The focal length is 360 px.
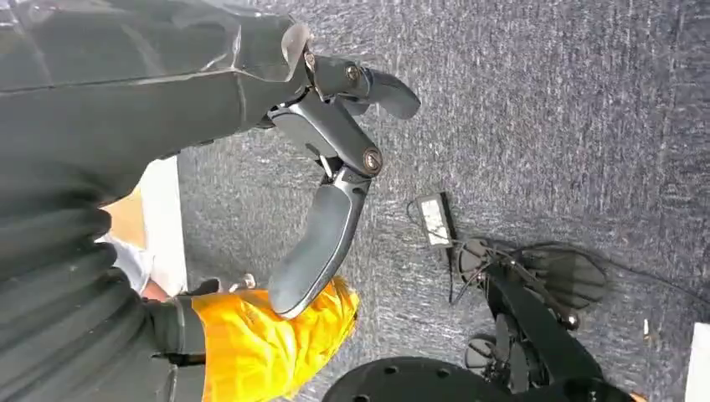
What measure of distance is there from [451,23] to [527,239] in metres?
0.412

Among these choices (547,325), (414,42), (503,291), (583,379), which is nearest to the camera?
(583,379)

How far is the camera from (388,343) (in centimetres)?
83.6

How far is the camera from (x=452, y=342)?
0.742m

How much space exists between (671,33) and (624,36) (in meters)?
0.052

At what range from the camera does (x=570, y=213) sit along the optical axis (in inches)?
23.02

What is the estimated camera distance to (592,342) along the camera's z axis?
591mm

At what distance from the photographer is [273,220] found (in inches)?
40.15

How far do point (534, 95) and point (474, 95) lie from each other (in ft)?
0.332

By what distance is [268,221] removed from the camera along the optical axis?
1.033m

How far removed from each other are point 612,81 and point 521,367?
0.441 meters

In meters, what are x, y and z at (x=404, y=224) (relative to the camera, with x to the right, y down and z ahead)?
(0.093, 0.045, 0.767)

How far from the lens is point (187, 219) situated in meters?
1.278

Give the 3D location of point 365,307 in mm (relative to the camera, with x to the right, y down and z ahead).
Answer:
(11, 252, 858)

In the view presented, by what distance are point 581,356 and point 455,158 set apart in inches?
16.57

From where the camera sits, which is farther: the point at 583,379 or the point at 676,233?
the point at 676,233

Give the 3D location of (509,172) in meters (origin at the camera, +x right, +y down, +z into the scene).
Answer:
(0.262, -0.054, 0.631)

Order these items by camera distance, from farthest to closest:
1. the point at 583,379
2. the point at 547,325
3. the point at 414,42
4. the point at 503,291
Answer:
1. the point at 414,42
2. the point at 503,291
3. the point at 547,325
4. the point at 583,379

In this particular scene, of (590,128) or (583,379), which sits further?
(590,128)

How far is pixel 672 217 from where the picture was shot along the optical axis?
51.0 centimetres

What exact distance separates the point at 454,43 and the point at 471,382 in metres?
0.600

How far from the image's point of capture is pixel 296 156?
3.056 ft
